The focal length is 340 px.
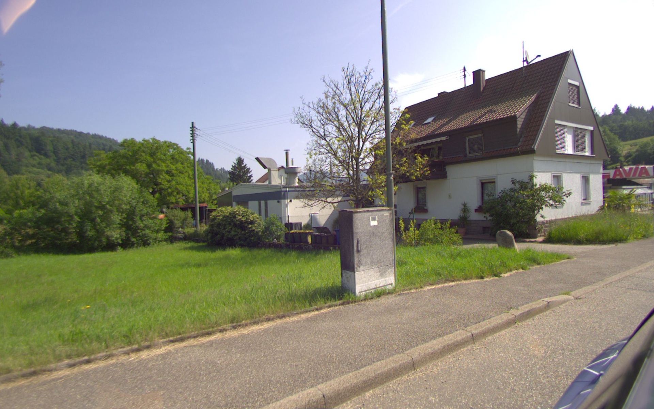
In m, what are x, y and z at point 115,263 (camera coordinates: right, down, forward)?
(-10.05, 2.94, 16.39)

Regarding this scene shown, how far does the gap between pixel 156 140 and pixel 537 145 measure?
44088 mm

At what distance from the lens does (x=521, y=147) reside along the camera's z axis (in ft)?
58.4

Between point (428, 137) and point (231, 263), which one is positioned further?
point (428, 137)

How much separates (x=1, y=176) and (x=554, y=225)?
78.7 m

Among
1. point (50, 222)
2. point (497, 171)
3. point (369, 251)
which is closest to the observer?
point (369, 251)

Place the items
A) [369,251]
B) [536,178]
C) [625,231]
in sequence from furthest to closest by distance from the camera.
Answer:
[536,178], [625,231], [369,251]

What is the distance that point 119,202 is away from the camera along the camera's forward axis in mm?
26612

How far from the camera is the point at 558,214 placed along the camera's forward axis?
1888 centimetres

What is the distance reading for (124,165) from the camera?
43735 mm

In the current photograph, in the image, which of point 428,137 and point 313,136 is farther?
point 428,137

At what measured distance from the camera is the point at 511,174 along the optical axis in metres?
18.8

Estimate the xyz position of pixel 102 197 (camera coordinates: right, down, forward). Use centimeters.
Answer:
(-1686, -22, 2587)

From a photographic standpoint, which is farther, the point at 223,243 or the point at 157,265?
the point at 223,243

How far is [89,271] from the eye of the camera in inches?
545

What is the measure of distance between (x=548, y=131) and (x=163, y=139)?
4812 centimetres

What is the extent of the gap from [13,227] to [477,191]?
33.3 m

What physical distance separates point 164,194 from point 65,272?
33.0m

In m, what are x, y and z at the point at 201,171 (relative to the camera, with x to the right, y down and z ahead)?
(-18.46, -4.21, 51.67)

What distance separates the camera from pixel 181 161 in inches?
1911

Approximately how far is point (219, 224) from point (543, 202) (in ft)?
63.0

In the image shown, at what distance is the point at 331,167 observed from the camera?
1735 centimetres

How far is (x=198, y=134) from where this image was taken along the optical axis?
30.2 meters
